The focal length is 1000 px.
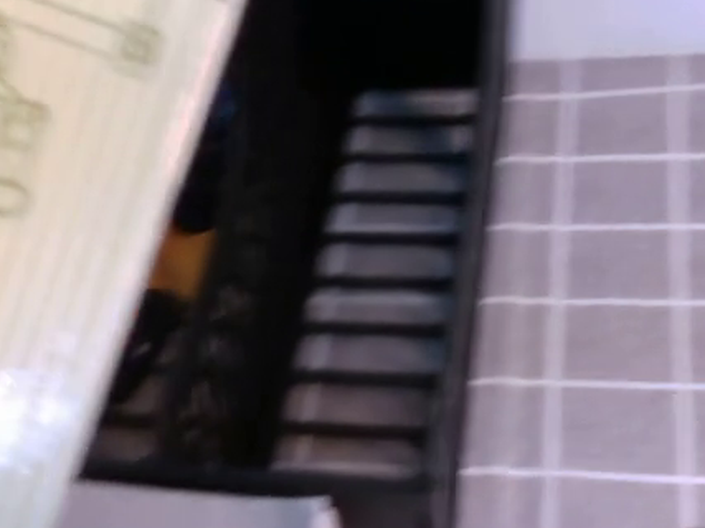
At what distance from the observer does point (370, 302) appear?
432mm

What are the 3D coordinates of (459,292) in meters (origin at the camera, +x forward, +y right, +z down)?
(0.318, 0.034, 0.009)

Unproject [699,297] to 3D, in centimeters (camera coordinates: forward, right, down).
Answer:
(41.5, 14.3, 1.4)

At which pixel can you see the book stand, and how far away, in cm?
[383,299], 43.2 cm

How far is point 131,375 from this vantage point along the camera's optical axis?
412 millimetres

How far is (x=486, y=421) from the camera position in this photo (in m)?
0.39

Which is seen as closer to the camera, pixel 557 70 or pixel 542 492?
pixel 542 492

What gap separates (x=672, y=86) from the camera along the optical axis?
1.594 feet

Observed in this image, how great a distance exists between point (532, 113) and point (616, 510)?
0.21 m

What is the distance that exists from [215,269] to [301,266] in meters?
0.11

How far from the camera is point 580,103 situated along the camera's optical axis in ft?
1.60

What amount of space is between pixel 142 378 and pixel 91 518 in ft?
0.45

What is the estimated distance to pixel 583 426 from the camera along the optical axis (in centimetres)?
38.6

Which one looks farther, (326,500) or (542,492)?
(542,492)

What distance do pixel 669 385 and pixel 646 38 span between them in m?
0.19

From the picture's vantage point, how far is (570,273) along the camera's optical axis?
0.43m

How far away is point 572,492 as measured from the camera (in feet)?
1.22

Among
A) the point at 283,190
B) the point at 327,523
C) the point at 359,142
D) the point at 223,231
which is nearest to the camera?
the point at 327,523
